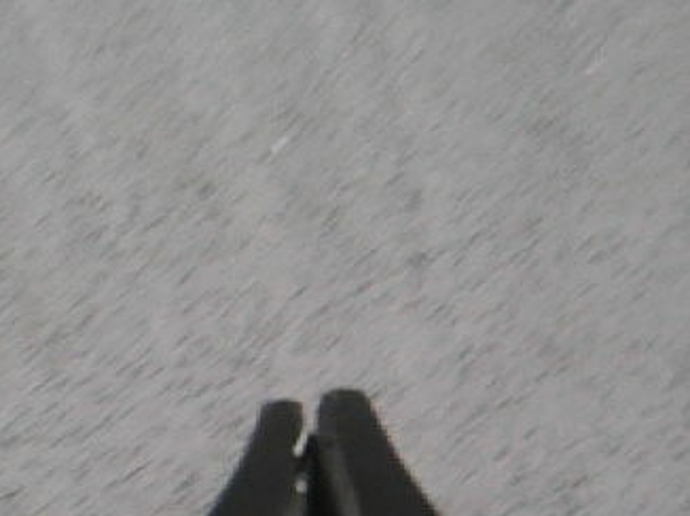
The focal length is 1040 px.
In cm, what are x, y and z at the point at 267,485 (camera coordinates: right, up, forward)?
(-0.7, -2.0, 9.4)

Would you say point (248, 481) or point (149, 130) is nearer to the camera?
point (248, 481)

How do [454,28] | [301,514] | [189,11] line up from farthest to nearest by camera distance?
[189,11], [454,28], [301,514]

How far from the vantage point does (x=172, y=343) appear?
0.322 meters

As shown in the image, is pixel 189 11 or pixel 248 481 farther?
pixel 189 11

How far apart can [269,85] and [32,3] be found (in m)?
0.146

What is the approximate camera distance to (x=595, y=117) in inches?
14.45

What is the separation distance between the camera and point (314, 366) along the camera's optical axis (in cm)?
30.8

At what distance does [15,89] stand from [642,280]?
0.871ft

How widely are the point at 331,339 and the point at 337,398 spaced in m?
0.201

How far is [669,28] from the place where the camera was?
0.397m

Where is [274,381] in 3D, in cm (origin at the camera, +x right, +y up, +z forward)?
(-2.1, -3.6, 30.7)

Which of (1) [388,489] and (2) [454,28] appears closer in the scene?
(1) [388,489]

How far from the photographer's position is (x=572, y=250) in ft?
1.067

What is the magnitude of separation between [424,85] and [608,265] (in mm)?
112

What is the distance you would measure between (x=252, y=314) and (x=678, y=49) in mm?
189

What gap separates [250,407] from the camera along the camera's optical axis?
0.988 feet

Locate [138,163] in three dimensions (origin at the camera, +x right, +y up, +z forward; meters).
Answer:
(-0.077, 0.035, 0.385)

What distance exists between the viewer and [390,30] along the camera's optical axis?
0.422 metres

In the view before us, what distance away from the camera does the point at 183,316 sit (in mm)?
329

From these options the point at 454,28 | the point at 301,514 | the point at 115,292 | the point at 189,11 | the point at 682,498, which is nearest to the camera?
the point at 301,514

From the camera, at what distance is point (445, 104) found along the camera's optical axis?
15.10 inches

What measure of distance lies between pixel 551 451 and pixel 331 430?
18.5cm
